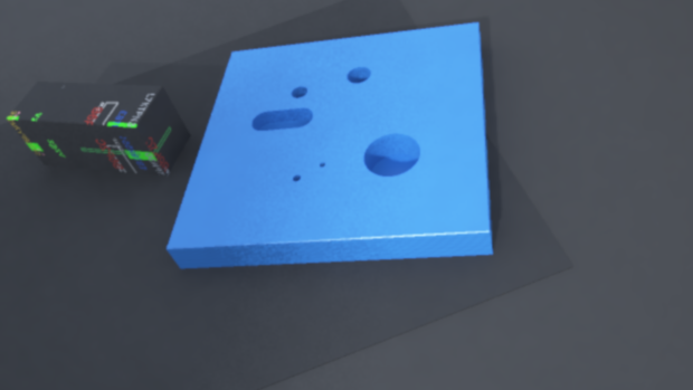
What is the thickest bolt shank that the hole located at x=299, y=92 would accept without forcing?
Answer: about 0.013m
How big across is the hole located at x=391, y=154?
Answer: about 0.038m
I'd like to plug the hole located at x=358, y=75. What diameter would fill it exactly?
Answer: about 0.019m
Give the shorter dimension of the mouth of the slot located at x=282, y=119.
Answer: about 0.020m
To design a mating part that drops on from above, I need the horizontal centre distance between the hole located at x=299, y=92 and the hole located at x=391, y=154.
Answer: about 0.103m
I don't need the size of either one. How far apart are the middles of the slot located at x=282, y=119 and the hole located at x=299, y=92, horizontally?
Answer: about 0.029m
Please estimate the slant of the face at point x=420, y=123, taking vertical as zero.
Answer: about 90 deg
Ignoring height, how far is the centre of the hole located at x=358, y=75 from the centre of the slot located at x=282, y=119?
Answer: about 0.067m
